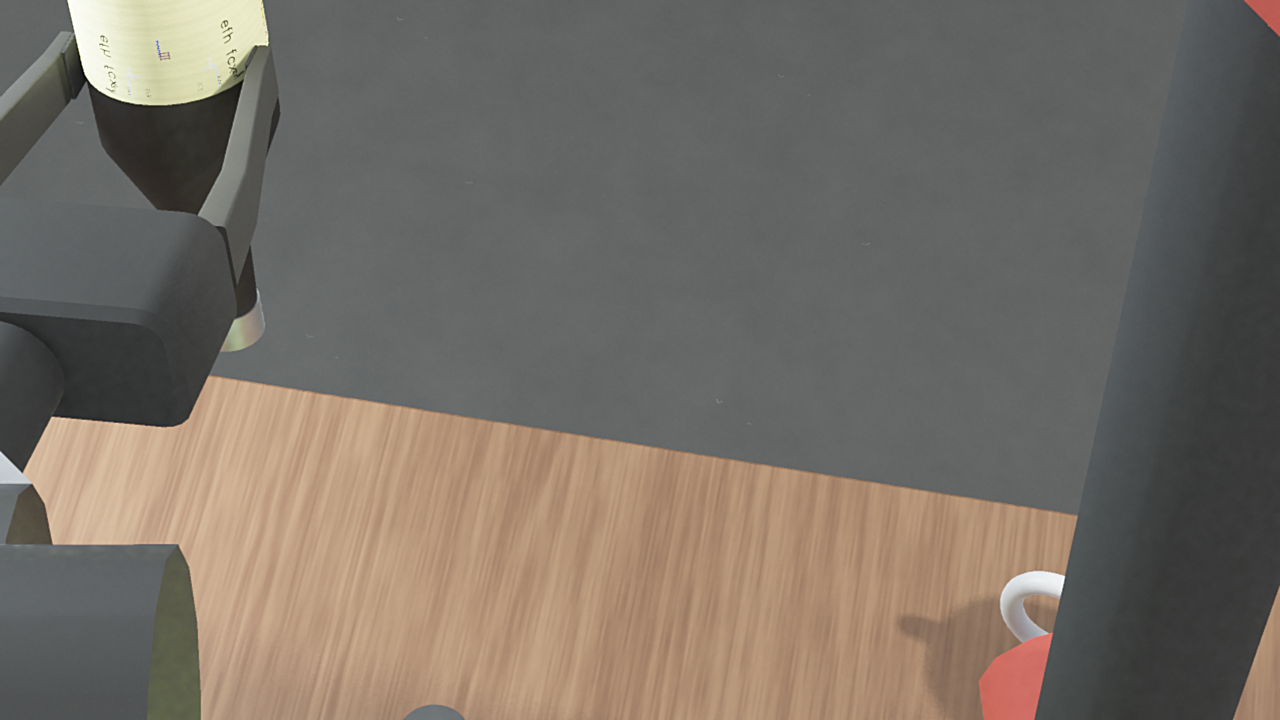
<question>How much distance separates the camera from the surface at 1014,707 in feet? Just the number.</question>
<answer>3.6</answer>
<question>How much distance separates the camera from the bottle at pixel 173,103 in feet? Just the number.</question>
<answer>3.8</answer>
<question>How much distance separates the camera from the surface at 241,206 in feet? Just the number.</question>
<answer>3.5</answer>
<question>How much distance separates the camera from the surface at 639,683 in feet? Just the number.</question>
<answer>4.2</answer>
<question>How much distance separates the camera from the surface at 332,418 in feet? Just the number.</question>
<answer>4.4</answer>
